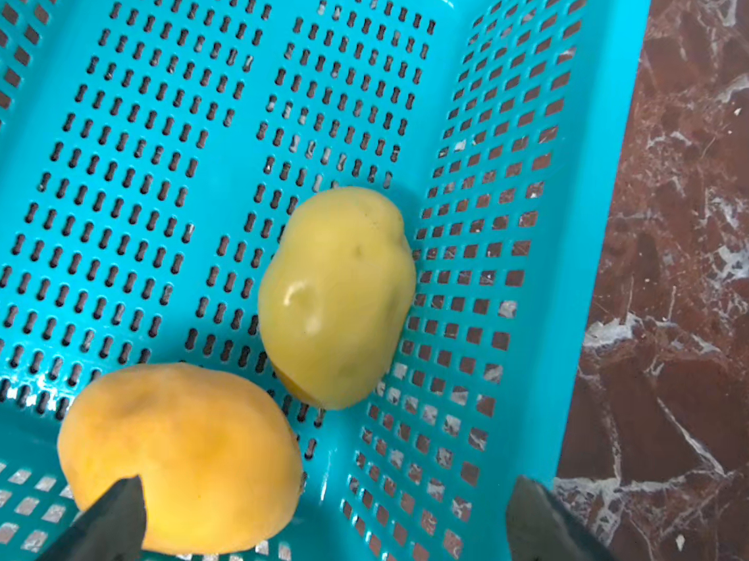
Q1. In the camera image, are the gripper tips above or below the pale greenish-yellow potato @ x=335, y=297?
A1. In the camera image, the gripper tips are below the pale greenish-yellow potato @ x=335, y=297.

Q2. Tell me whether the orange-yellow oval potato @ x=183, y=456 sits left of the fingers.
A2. Yes

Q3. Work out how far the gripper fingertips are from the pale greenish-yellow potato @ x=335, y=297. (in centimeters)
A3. It measures 9 centimeters.

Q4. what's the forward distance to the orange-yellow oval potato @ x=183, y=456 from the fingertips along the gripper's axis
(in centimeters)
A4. Looks like 4 centimeters.

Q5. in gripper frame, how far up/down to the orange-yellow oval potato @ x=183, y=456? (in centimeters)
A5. It's 4 centimeters down.

